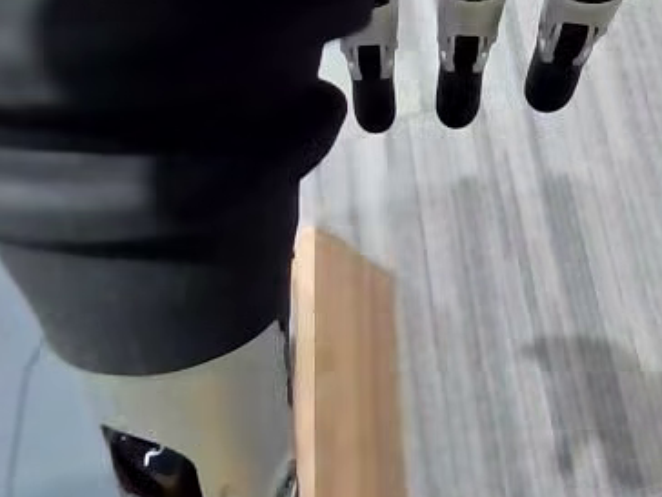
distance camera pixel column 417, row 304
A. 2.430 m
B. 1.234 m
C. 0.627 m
C
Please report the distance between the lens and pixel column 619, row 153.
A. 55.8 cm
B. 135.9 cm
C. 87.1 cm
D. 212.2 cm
A
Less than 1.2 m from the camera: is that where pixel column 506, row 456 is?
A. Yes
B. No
A
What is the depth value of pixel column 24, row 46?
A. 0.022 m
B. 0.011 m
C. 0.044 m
C
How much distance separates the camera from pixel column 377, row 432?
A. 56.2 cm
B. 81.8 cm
A
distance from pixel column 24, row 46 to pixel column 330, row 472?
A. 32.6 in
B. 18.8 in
B
